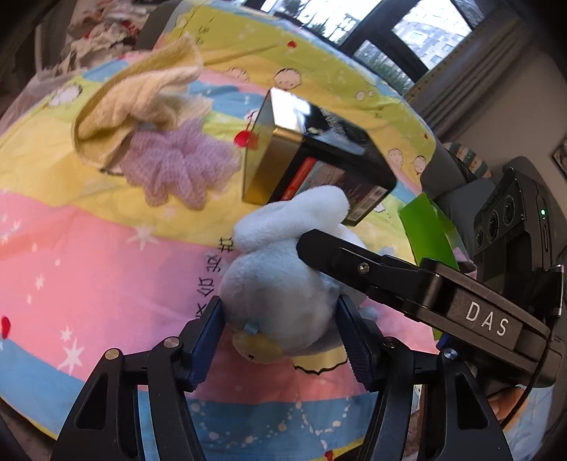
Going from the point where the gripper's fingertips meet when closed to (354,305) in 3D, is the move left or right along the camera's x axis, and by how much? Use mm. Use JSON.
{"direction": "right", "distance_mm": 38}

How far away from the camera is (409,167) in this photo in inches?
25.49

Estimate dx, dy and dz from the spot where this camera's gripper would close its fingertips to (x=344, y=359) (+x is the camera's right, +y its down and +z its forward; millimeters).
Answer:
(56, 67, 37)

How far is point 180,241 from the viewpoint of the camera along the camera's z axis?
160 mm

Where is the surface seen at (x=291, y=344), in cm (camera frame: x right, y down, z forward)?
(0.5, 5.4, 10.7)

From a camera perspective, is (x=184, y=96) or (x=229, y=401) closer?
(x=229, y=401)

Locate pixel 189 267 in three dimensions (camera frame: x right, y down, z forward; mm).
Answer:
(-68, 19, 152)

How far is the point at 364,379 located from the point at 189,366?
6.7 cm

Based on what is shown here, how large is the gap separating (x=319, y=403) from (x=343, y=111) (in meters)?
0.647

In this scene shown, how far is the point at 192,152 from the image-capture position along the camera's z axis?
0.591 feet

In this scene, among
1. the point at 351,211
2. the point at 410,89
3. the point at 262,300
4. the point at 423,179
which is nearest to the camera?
the point at 262,300

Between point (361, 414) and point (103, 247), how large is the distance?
0.253m

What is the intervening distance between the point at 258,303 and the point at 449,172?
40.27 inches

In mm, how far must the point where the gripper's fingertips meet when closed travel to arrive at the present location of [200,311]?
56

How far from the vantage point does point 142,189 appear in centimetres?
16.3

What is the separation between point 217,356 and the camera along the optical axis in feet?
0.404

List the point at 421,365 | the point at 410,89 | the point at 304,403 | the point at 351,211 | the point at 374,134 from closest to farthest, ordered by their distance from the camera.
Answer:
the point at 421,365
the point at 304,403
the point at 351,211
the point at 374,134
the point at 410,89

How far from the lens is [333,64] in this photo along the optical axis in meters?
0.440

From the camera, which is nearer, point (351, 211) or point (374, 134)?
point (351, 211)

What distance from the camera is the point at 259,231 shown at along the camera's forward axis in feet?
0.379

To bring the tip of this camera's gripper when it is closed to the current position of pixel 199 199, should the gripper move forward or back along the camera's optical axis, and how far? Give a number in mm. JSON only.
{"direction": "forward", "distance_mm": 43}

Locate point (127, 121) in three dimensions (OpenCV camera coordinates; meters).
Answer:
(-0.148, -0.117, 0.148)

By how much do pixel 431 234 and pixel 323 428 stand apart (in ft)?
1.094

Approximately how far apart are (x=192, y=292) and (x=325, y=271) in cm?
9.5

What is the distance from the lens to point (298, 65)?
1.410 feet

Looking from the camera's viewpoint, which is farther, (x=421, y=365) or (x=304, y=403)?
(x=304, y=403)

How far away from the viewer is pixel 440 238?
0.960 ft
